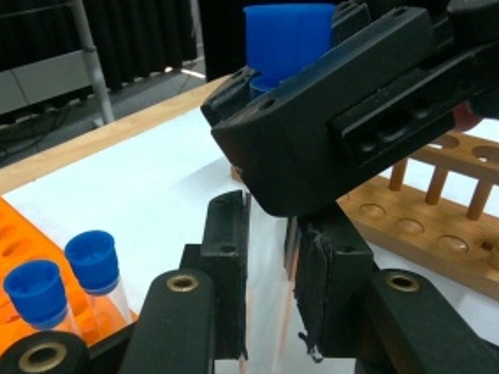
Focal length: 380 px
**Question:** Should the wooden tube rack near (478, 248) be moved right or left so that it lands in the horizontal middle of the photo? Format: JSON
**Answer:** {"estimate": "left"}

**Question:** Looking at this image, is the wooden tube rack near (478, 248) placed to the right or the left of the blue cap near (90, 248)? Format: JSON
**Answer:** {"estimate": "right"}

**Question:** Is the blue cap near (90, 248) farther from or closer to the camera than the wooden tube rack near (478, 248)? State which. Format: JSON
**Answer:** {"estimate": "closer"}

